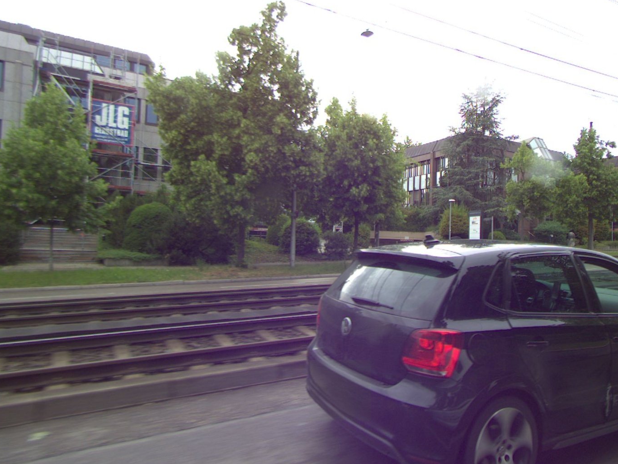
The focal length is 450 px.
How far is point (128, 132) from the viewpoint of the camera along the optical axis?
2860 centimetres

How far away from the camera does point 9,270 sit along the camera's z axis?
17285 mm

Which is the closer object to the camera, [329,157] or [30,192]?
[30,192]

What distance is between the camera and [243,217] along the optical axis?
19.6m

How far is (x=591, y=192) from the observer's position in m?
34.5

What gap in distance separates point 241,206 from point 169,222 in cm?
620

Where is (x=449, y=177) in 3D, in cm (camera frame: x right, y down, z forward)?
(1377, -514, 4278)

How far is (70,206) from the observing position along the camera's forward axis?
57.0ft

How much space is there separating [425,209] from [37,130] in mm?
40035

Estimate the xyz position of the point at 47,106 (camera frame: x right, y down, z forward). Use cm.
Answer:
(-975, -450, 1728)

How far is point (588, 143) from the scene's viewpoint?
3482 cm

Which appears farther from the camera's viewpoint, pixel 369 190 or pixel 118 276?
pixel 369 190

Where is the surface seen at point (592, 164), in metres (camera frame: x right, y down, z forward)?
(23.10, -5.29, 34.86)

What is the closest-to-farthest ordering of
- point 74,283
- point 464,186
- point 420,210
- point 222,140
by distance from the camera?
point 74,283 → point 222,140 → point 464,186 → point 420,210

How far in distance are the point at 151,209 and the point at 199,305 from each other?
16.7 m

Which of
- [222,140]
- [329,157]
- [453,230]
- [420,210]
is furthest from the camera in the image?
[420,210]

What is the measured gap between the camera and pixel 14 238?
70.6 ft

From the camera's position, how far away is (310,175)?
19.1 m

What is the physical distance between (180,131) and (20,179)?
6024 millimetres

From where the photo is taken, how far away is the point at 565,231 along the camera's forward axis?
44.9 metres

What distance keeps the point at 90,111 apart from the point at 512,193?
2909cm

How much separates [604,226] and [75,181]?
55394 millimetres

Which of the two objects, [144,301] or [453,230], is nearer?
[144,301]
